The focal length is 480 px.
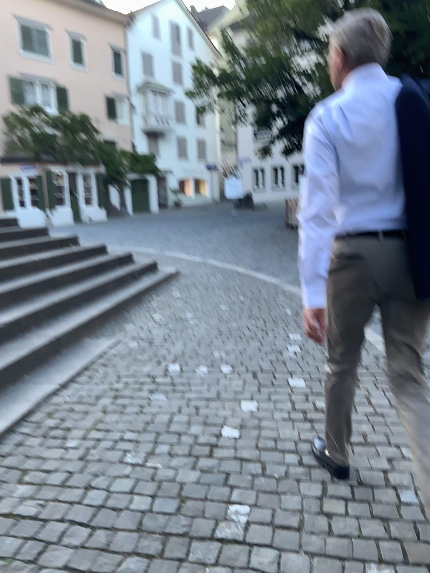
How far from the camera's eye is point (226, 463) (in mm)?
2215

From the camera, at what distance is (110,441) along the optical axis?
95.7 inches

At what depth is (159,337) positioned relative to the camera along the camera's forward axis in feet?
13.5

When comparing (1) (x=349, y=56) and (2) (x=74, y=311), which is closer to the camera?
(1) (x=349, y=56)

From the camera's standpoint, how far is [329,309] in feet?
5.55

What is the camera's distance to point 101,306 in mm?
4691

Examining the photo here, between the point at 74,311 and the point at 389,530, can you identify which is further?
the point at 74,311

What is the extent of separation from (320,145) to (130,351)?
2.64 m

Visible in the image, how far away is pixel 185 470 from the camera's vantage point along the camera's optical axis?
216 cm

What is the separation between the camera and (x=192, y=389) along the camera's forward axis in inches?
120

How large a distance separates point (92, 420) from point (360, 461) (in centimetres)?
143

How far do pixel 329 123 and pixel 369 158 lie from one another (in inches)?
7.0

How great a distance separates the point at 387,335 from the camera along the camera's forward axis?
1.74 meters

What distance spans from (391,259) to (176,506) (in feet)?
4.17

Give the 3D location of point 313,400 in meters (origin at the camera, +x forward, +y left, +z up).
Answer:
(2.87, -0.60, -0.72)

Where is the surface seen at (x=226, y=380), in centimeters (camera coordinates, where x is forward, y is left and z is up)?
(318, -8, -67)

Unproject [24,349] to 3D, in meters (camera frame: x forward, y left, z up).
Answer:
(3.44, 1.36, -0.50)

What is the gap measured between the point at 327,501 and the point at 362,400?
982 millimetres

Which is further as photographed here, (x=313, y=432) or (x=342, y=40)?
(x=313, y=432)

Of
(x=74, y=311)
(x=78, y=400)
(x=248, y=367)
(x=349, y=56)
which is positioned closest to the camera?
(x=349, y=56)

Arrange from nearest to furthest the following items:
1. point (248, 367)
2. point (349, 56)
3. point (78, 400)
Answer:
point (349, 56)
point (78, 400)
point (248, 367)

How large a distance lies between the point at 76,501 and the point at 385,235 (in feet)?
5.24

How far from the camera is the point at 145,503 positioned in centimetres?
194
